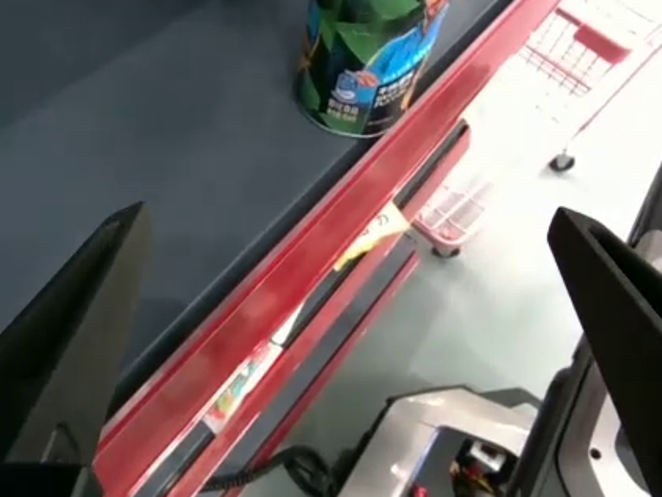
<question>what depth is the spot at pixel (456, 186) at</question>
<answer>53.8 in</answer>
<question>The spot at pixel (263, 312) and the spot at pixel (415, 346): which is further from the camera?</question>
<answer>the spot at pixel (415, 346)</answer>
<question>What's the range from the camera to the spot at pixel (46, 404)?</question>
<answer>2.9 in</answer>
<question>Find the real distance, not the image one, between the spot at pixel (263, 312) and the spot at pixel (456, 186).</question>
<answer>46.8 in</answer>
